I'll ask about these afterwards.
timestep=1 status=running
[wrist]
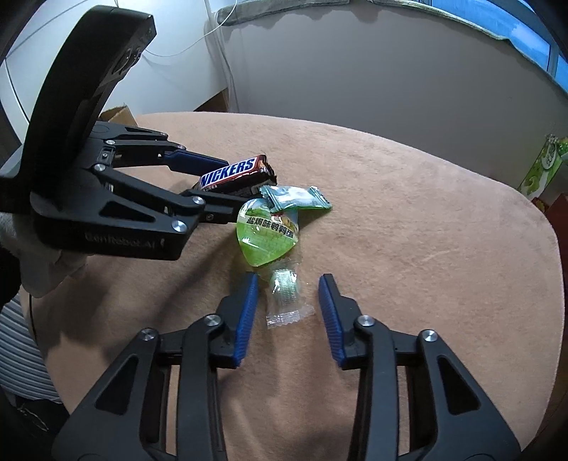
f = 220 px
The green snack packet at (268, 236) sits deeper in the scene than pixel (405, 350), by 2.5 inches.
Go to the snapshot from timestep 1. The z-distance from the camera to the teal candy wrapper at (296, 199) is 5.8 inches.
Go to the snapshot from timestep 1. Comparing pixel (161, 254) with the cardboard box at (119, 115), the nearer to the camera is pixel (161, 254).
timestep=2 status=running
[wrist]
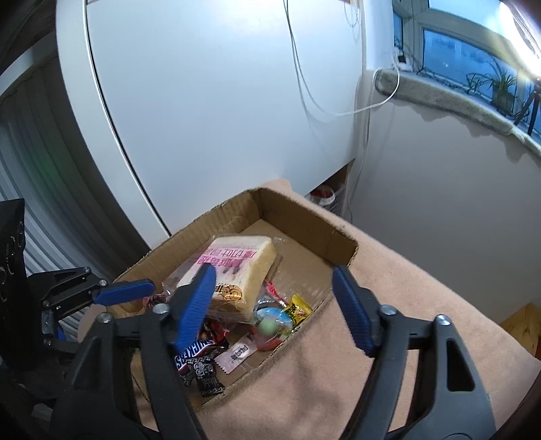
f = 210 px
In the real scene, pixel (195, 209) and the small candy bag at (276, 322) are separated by 8.9 inches, point to point.
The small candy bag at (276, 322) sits 7.3 inches from the camera.
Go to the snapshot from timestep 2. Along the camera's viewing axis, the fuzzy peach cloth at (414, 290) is 8.1 inches out.
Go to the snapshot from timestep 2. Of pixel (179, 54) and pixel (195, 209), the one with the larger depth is pixel (195, 209).
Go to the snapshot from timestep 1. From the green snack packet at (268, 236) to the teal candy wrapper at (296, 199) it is 1.4 inches.
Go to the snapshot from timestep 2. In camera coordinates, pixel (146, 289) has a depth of 5.7 inches.
